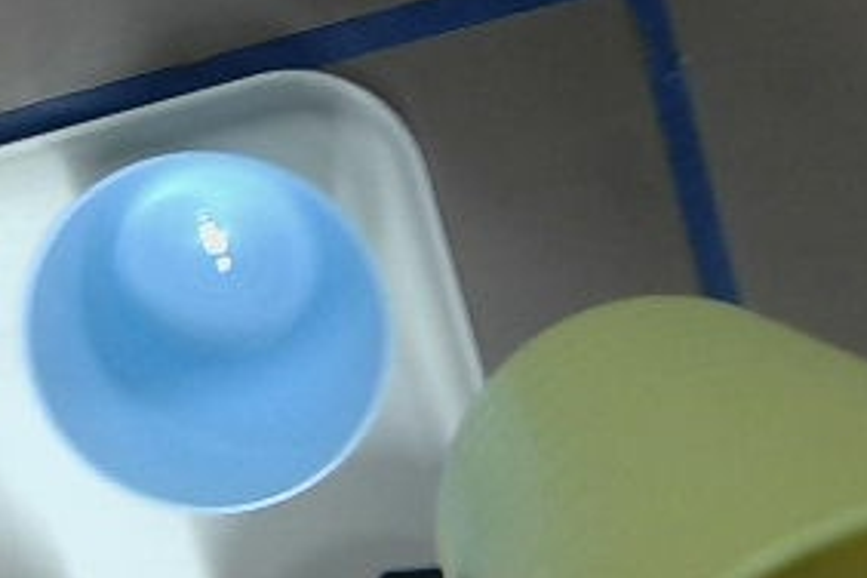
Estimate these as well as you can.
10 centimeters wide hole, the cup near (x=207, y=318) pass or not
(yes/no)
Yes

